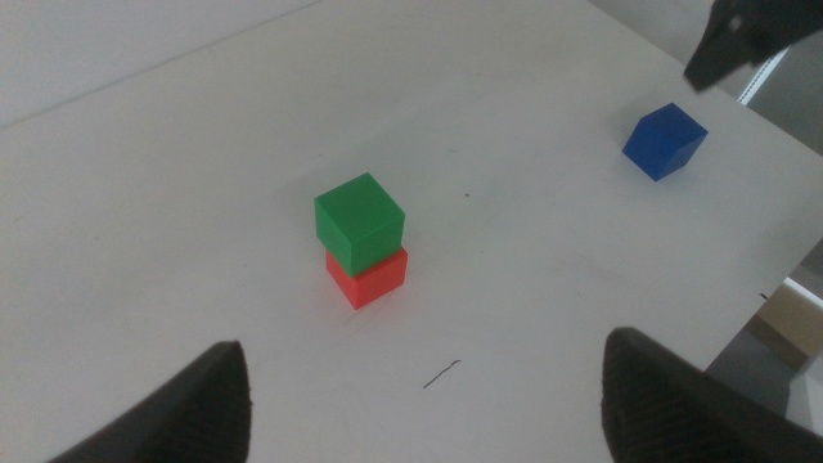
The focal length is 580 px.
With the gripper as reference, the red cube sits to the left.
Only counting the approach direction, the red cube is forward of the fingertip plane by 340 millimeters.
